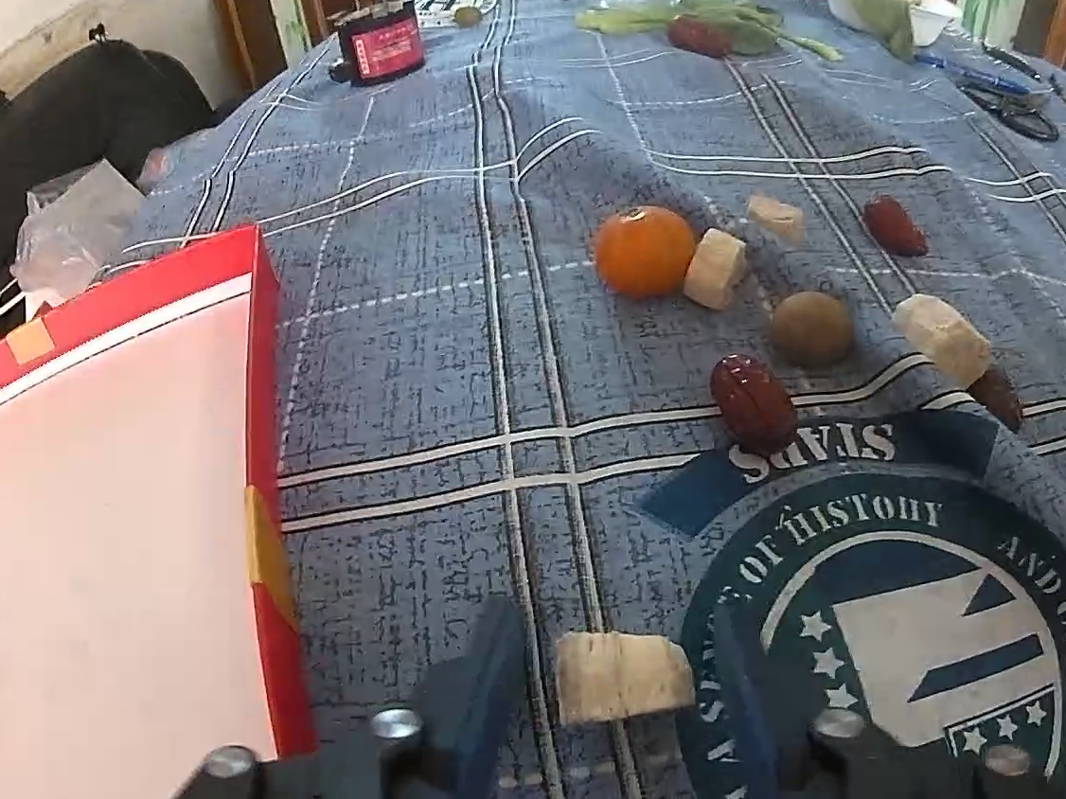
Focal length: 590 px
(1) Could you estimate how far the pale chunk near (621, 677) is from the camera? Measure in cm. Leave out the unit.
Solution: 10.2
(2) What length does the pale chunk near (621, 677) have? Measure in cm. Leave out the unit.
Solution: 2.5
